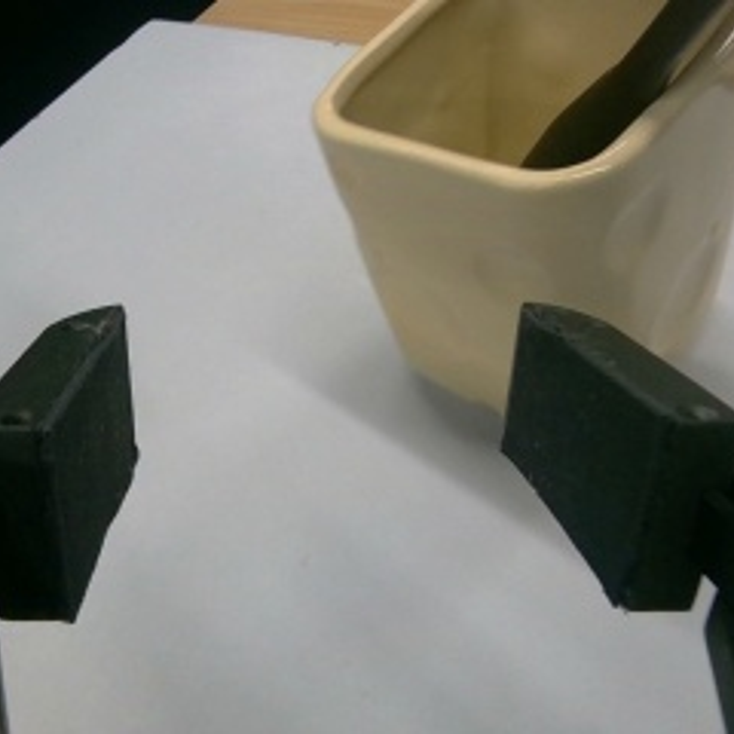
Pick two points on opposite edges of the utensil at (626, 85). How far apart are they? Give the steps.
True span ≈ 1.1 cm
Endpoints: (608, 68), (648, 106)
Apparent span = sqrt((648 - 608)^2 + (106 - 68)^2) = 55 px
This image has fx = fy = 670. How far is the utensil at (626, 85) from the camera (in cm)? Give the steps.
Distance = focal length * true span / apparent span = 670 * 1.1 / 55 = 13.4 cm
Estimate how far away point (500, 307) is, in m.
0.163
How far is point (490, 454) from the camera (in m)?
0.213
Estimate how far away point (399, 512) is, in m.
0.213
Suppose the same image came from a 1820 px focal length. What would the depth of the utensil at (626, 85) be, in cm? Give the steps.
Distance = focal length * true span / apparent span = 1820 * 1.1 / 55 = 36.4 cm
